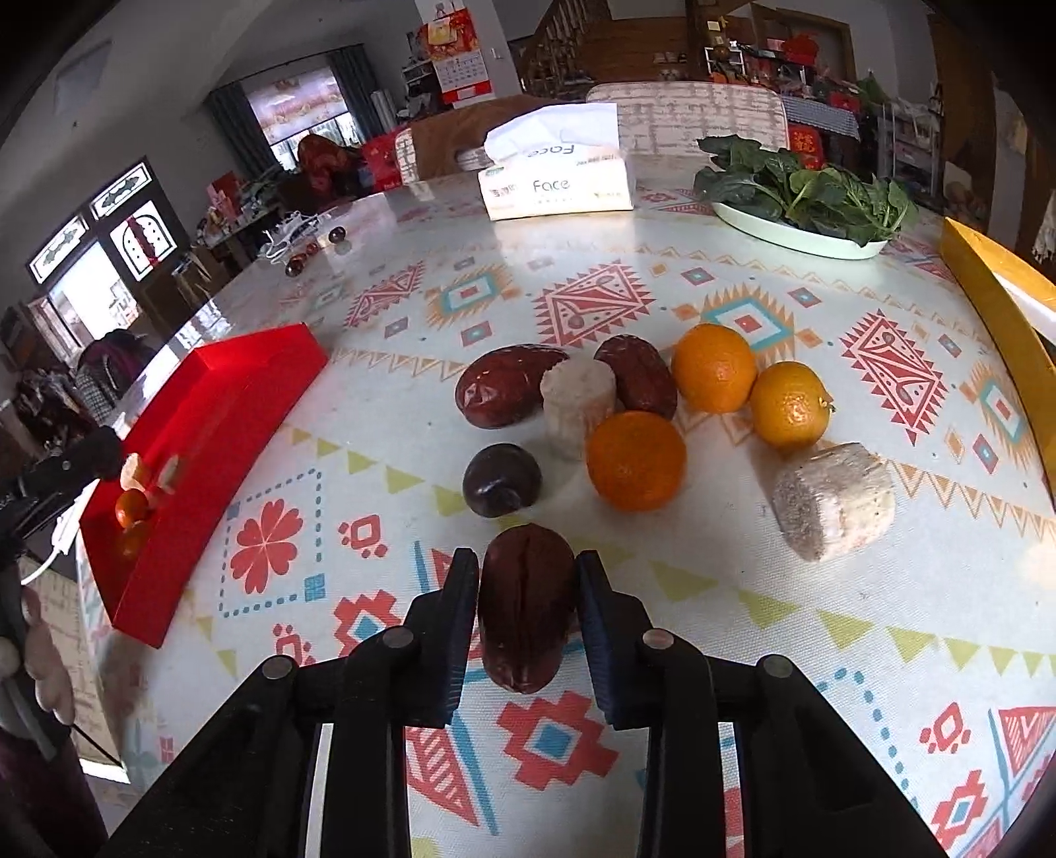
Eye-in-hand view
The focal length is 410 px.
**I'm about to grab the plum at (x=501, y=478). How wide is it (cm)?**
2.9

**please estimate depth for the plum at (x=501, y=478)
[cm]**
13.9

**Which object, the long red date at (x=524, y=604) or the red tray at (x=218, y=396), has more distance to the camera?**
red tray

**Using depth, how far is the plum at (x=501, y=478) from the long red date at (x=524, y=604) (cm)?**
4.9

